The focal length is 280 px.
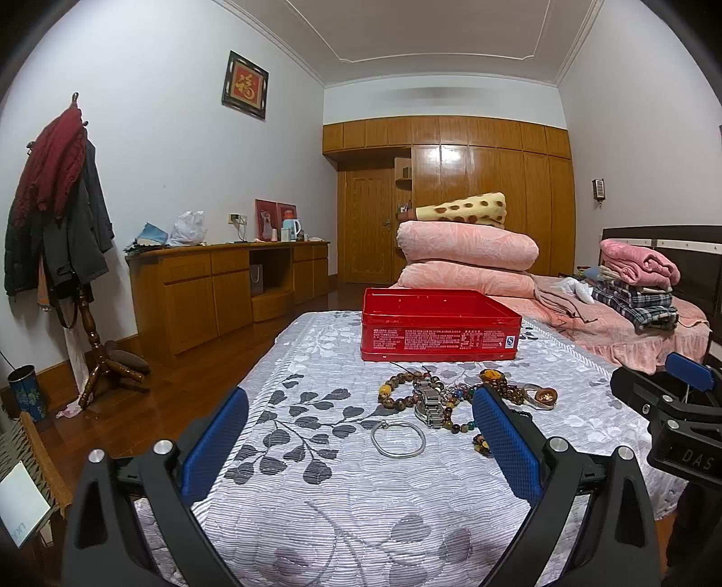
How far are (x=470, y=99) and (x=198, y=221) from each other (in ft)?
12.11

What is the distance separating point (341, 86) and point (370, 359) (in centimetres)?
453.5

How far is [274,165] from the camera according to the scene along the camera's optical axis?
266.4 centimetres

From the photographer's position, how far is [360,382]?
0.33 meters

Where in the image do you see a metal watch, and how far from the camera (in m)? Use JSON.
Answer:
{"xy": [431, 402], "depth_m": 0.257}

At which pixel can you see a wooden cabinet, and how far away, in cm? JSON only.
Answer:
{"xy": [217, 289], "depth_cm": 162.9}

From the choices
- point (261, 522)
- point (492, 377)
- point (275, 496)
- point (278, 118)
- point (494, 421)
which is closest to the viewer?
point (494, 421)

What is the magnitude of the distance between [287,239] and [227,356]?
1323 mm

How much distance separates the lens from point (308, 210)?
11.430 ft

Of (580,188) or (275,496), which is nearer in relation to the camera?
(275,496)

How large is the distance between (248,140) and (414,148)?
7.000 ft

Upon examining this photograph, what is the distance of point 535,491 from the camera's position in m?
0.05

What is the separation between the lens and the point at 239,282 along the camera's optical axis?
1826 mm

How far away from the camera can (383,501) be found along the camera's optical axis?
15.3 centimetres

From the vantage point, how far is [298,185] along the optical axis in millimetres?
3185

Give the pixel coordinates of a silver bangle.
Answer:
(398, 439)

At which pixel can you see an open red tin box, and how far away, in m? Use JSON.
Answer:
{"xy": [438, 330], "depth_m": 0.374}

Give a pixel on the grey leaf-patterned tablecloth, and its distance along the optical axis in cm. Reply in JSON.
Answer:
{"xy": [316, 488], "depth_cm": 16.3}

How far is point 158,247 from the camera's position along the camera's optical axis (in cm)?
123.1

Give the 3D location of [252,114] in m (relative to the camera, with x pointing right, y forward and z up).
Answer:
(-1.100, 2.141, 1.941)

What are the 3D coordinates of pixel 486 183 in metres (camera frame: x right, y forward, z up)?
(1.606, 3.050, 1.591)

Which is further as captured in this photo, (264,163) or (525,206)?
(525,206)
